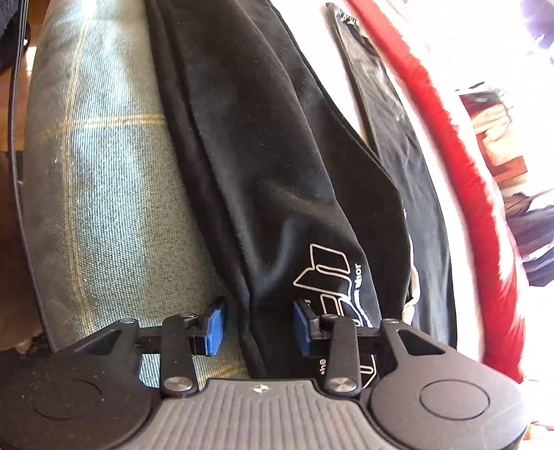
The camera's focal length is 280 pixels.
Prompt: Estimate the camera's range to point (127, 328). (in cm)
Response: 7.8

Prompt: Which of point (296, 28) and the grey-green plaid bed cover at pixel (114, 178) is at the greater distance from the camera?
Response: point (296, 28)

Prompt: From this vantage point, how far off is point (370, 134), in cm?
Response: 32.2

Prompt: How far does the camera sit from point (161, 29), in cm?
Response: 16.0

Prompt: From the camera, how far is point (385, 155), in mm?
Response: 340

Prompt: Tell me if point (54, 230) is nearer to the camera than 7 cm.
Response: No.

